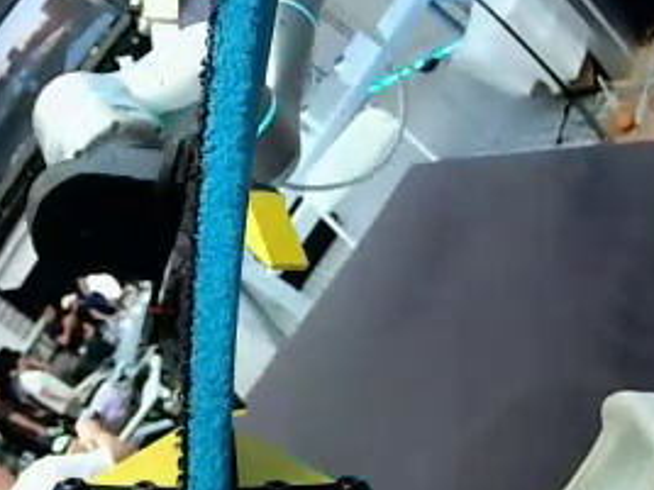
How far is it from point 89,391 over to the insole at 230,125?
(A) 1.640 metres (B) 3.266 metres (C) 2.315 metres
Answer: B
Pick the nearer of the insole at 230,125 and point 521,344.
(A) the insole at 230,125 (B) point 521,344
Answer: A
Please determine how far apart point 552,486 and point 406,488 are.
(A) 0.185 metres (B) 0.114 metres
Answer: A
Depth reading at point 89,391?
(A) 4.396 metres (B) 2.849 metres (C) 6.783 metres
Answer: B
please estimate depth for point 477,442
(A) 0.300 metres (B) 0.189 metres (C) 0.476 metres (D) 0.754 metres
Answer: C
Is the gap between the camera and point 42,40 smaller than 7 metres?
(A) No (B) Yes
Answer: B
